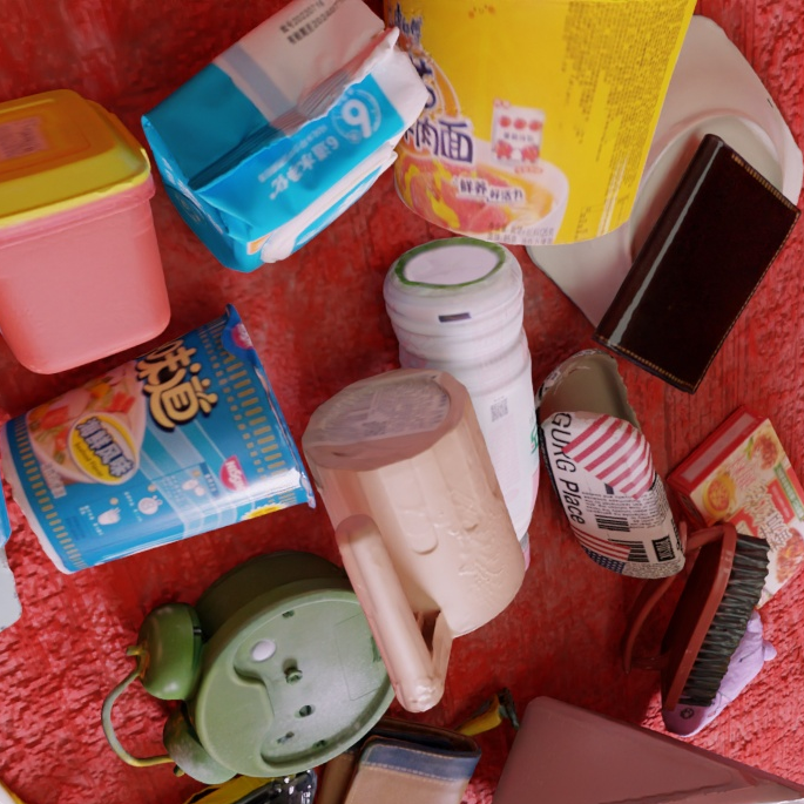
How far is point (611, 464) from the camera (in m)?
0.58
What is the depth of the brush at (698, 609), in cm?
72.0
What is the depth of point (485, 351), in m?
0.53
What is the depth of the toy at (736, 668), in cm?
80.9
